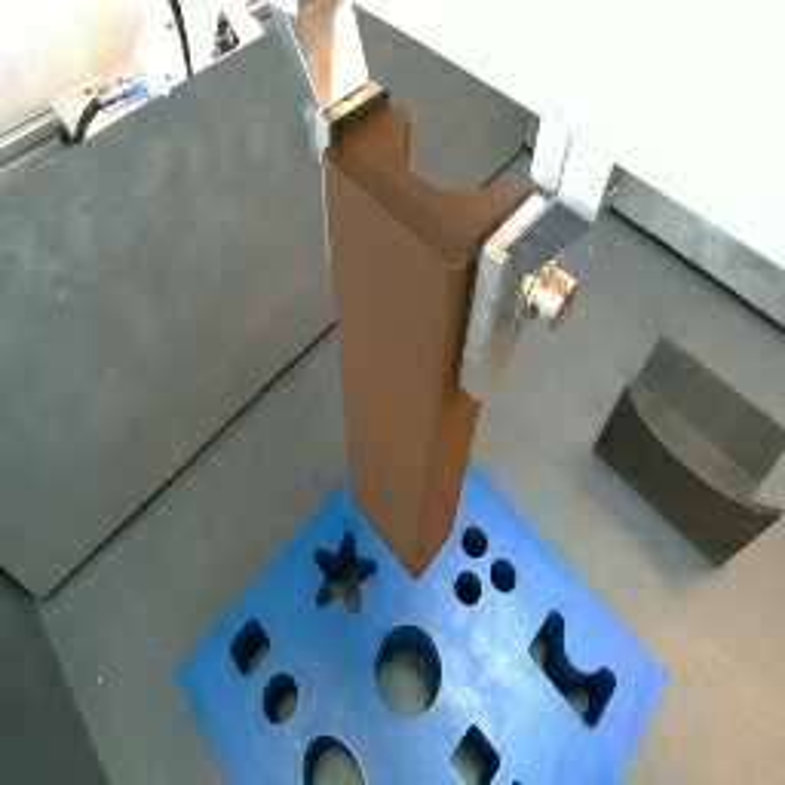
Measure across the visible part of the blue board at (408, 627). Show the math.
True size ~ 27.0 cm
Edge pixels: (216, 627), (624, 627)
Apparent size = 624 - 216 = 408 px
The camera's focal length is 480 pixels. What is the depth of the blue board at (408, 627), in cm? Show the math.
Depth = focal length * true size / apparent size = 480 * 27.0 / 408 = 31.8 cm
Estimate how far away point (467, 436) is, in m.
0.177
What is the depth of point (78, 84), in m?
0.680
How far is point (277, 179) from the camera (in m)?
0.448
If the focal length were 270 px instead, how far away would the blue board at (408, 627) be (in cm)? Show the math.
Depth = focal length * true size / apparent size = 270 * 27.0 / 408 = 17.9 cm
